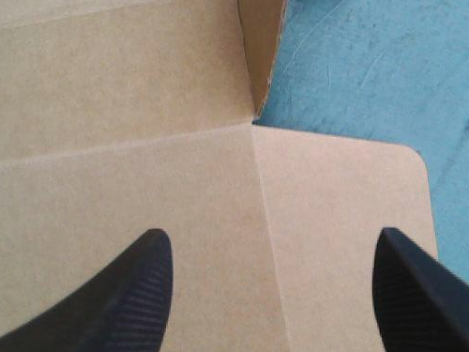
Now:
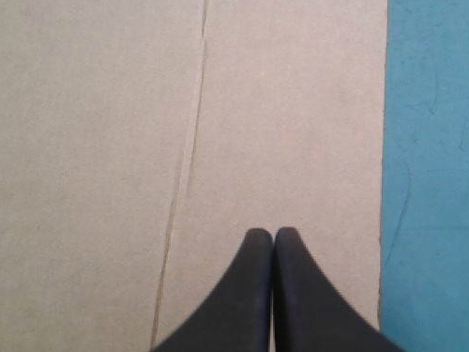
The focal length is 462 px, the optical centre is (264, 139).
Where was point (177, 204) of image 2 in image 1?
out of view
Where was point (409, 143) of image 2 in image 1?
out of view
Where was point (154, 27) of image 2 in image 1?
[202, 293]
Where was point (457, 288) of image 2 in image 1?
out of view
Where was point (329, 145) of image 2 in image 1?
out of view
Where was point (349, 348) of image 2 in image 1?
on the gripper
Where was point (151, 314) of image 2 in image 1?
out of view
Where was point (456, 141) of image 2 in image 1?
out of view
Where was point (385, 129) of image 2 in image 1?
out of view
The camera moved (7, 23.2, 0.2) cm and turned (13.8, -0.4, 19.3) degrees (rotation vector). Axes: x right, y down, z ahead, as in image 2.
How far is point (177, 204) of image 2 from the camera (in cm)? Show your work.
In image 1: out of view, so can't triangulate
Estimated depth ≈ 22.8 cm
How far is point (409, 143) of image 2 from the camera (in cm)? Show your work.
In image 1: out of view, so can't triangulate
Estimated depth ≈ 23.3 cm
